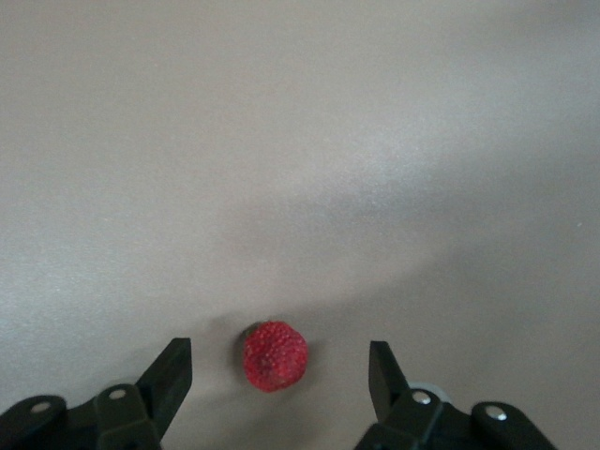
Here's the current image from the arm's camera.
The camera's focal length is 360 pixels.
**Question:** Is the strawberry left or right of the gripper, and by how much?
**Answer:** left by 0.2 centimeters

